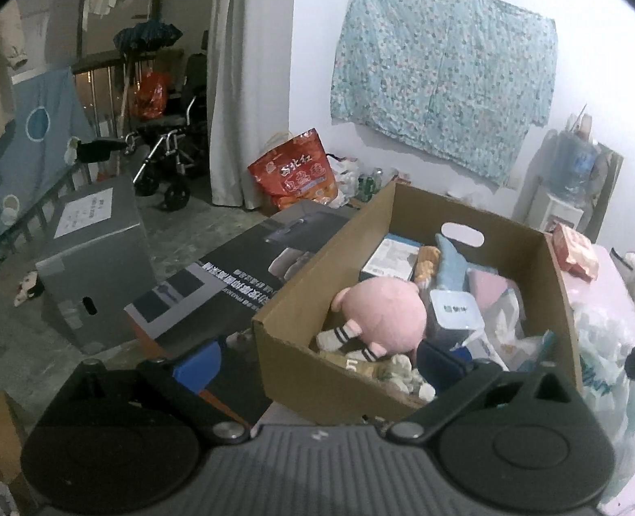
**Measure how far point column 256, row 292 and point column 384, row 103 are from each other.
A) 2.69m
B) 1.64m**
B

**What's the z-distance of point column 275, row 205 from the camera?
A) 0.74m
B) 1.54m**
B

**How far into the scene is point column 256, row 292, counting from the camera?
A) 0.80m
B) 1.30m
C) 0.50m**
C

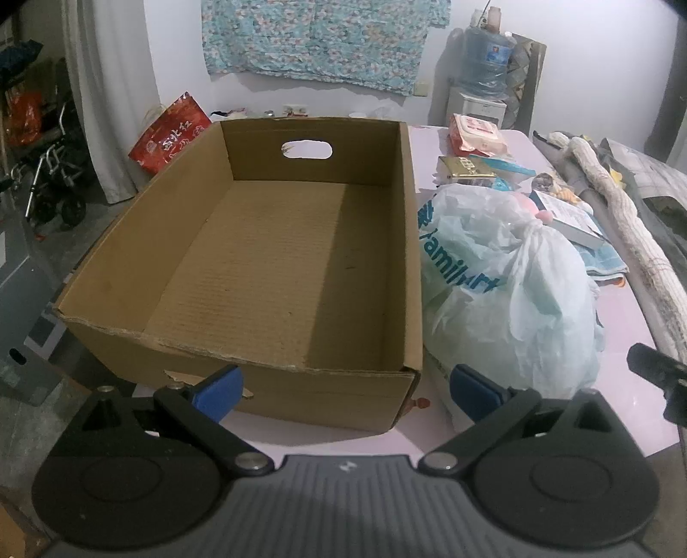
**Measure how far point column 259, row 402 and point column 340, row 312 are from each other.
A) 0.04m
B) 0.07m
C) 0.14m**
C

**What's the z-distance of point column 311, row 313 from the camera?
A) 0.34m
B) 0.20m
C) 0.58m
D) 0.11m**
A

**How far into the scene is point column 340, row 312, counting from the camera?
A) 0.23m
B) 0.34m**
B

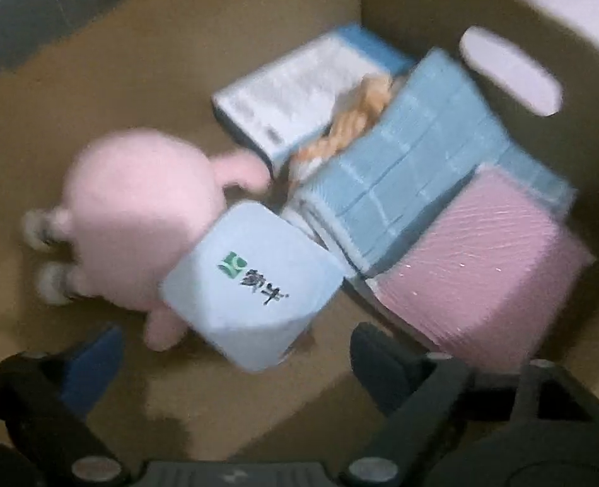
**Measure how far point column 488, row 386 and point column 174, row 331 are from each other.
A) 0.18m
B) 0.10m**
A

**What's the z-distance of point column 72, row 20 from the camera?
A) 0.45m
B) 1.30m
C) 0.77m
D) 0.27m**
C

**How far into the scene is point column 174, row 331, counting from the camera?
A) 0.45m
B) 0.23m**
B

